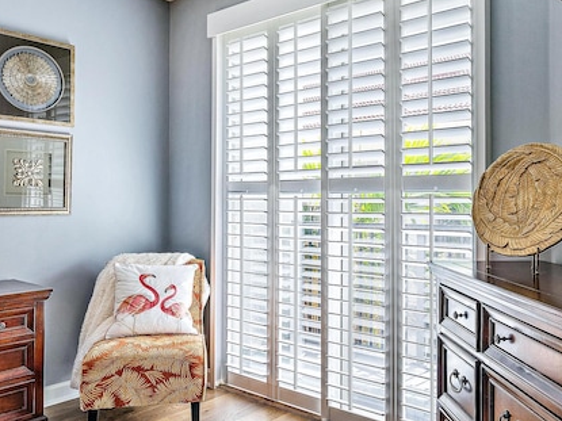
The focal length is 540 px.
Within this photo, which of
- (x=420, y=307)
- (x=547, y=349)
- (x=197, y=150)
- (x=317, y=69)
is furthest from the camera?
(x=197, y=150)

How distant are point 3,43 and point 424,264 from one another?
8.67ft

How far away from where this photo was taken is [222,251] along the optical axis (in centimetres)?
358

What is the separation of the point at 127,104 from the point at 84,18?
0.59 m

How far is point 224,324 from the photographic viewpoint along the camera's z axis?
3.61 meters

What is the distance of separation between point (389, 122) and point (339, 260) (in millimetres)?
772

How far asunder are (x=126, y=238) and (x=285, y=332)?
133 centimetres

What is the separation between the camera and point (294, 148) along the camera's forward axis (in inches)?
123

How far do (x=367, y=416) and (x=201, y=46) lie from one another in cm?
259

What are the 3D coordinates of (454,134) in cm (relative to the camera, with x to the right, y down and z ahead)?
(79, -35, 239)

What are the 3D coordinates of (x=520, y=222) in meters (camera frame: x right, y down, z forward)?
(0.80, 0.04, 1.73)

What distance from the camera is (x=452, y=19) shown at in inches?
94.2

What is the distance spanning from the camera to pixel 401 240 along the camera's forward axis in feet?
8.55

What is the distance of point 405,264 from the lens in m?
2.58

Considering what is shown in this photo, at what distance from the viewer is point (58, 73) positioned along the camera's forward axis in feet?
11.2

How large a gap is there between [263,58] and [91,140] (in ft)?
4.05

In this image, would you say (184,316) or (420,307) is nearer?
(420,307)

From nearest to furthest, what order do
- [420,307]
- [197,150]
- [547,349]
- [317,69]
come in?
[547,349] < [420,307] < [317,69] < [197,150]

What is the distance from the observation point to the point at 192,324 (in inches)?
123

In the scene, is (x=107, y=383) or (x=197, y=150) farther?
(x=197, y=150)

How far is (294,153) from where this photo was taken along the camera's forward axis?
10.2 ft

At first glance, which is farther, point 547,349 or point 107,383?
point 107,383

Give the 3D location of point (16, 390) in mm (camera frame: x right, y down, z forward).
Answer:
(-1310, 899, 2791)
